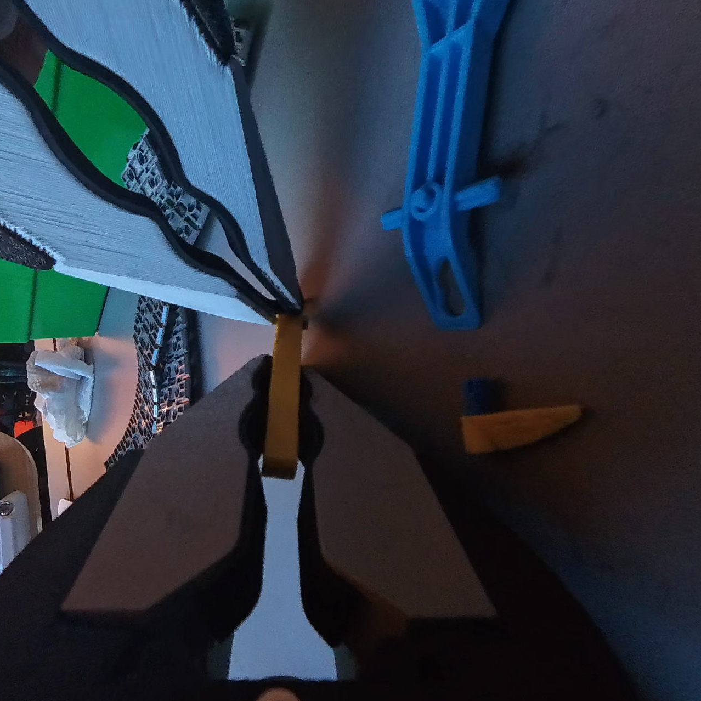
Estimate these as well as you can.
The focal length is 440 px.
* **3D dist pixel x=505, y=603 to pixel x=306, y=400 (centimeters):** 6.5
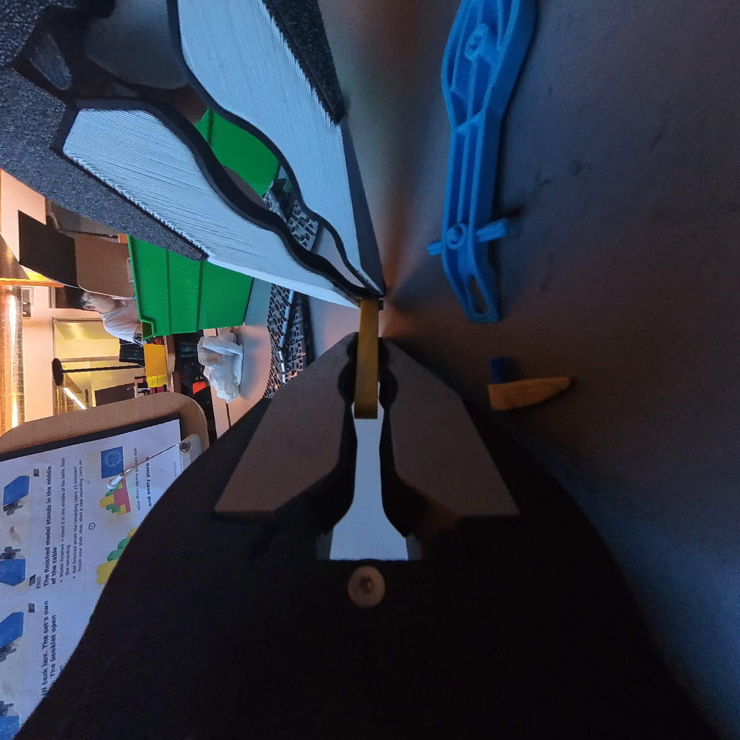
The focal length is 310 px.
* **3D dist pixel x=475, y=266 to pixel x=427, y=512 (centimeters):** 6.8
